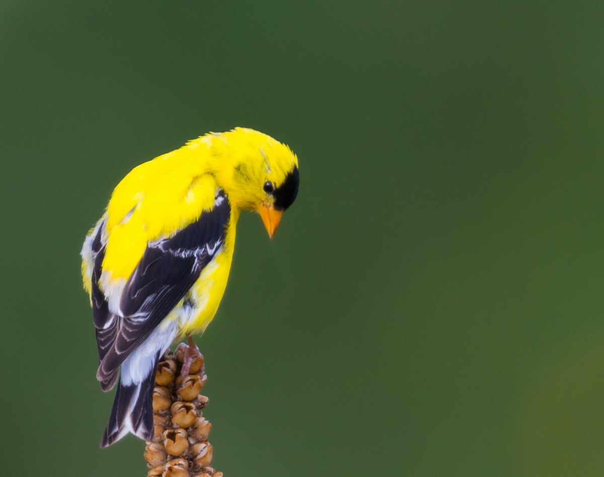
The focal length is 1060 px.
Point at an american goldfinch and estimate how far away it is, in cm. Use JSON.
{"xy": [173, 256], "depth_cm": 32.5}
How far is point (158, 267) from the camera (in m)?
0.320
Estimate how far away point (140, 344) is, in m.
0.309
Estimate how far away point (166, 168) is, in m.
0.343
